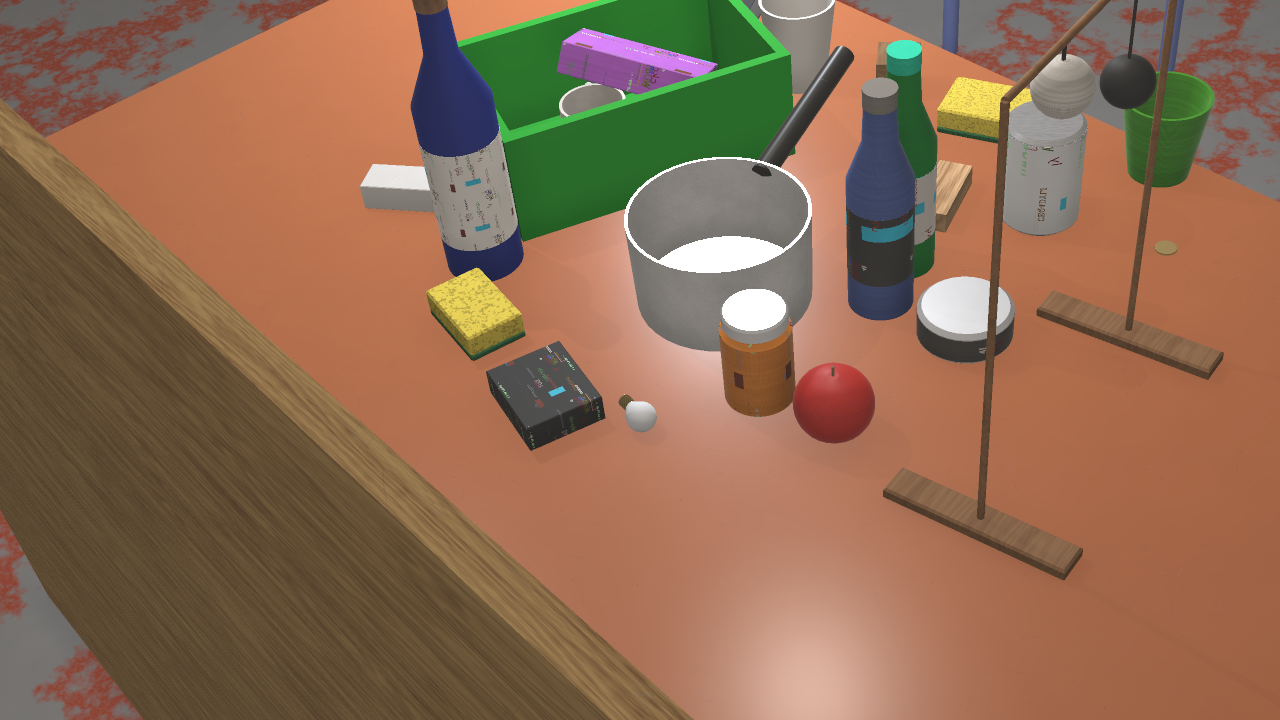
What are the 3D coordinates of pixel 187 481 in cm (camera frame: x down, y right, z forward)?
(7.0, -26.1, 92.7)

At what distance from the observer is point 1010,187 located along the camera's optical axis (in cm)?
150.7

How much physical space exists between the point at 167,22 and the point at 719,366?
2.236 m

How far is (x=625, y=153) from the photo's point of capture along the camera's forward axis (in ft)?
5.194

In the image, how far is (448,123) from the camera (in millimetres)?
1437

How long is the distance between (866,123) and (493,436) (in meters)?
0.418

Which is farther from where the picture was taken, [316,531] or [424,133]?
[424,133]

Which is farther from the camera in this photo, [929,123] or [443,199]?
[443,199]

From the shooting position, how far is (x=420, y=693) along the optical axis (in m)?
0.743

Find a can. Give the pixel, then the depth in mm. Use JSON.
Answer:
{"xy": [962, 319], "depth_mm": 1401}

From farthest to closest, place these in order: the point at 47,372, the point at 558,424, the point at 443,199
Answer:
the point at 443,199 → the point at 558,424 → the point at 47,372

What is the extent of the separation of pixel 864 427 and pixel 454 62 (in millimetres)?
483

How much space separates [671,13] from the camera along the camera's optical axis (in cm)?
173.0

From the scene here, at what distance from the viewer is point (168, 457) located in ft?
3.066

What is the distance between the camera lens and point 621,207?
1623mm

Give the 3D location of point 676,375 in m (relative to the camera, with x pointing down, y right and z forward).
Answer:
(0.014, 0.033, 1.437)

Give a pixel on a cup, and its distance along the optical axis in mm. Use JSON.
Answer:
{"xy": [1173, 133], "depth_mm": 1506}

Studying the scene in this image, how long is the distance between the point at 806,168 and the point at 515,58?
32.9 cm

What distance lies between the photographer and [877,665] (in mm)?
1186
